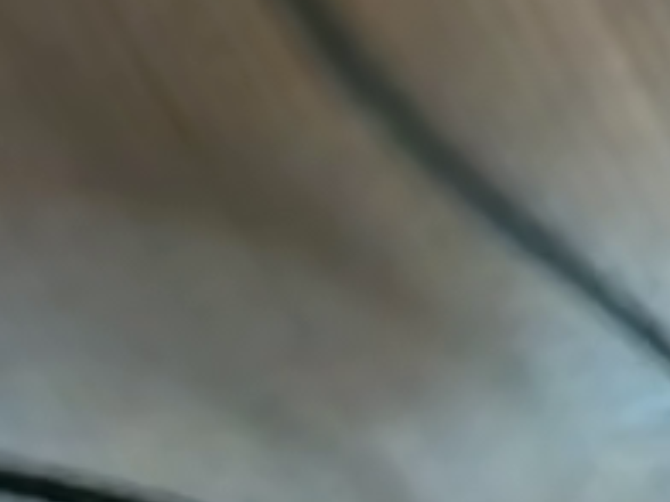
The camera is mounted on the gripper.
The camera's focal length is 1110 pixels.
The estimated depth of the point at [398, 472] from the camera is 19.8 centimetres.
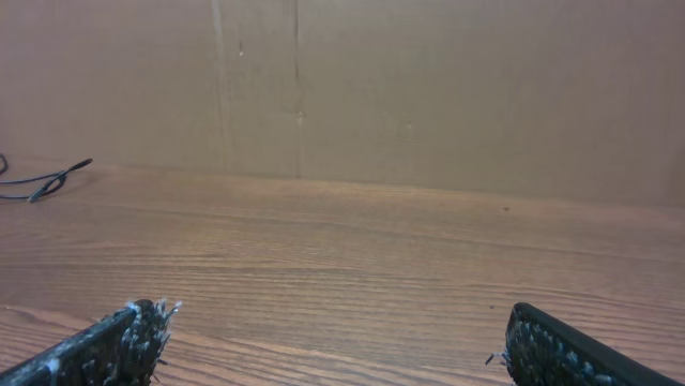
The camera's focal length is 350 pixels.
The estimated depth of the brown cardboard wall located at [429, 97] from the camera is 57.2 centimetres.
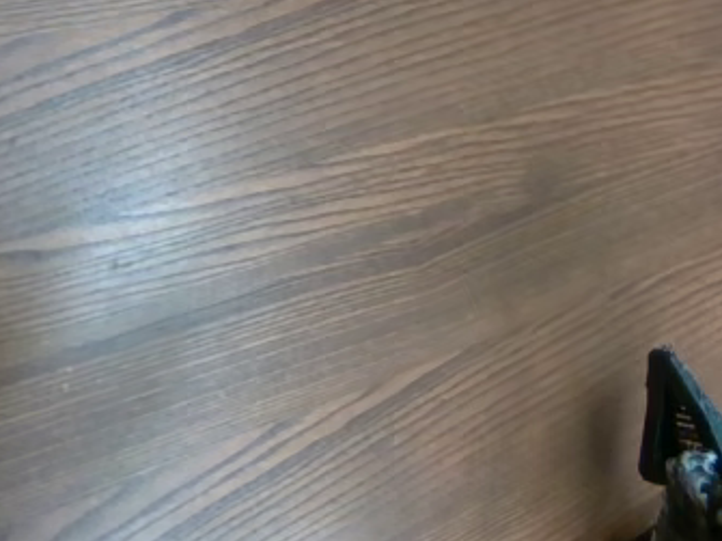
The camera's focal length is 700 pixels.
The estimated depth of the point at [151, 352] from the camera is 44.4 centimetres.
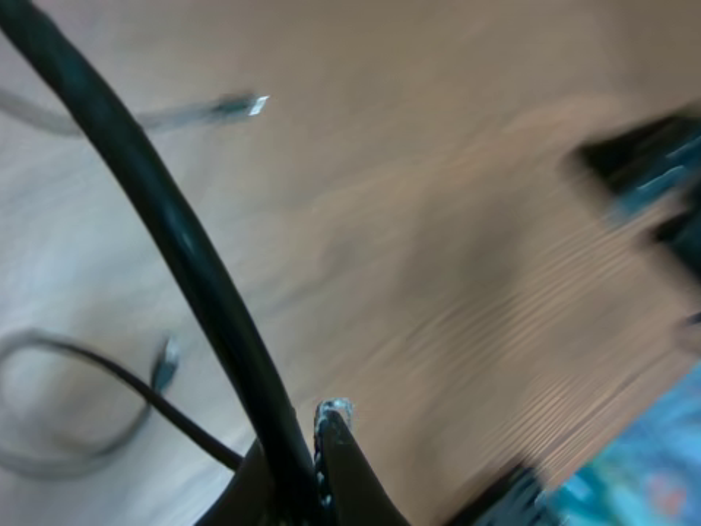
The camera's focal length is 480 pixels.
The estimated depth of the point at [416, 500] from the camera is 49.8 centimetres.
